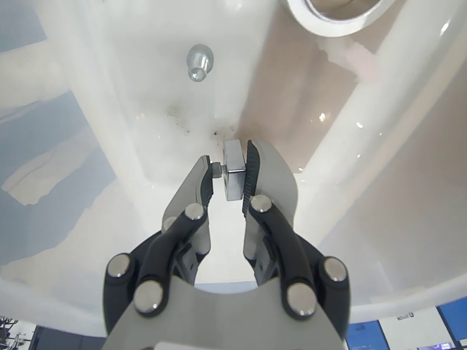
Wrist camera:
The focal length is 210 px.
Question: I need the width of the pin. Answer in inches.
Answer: 0.5 in.

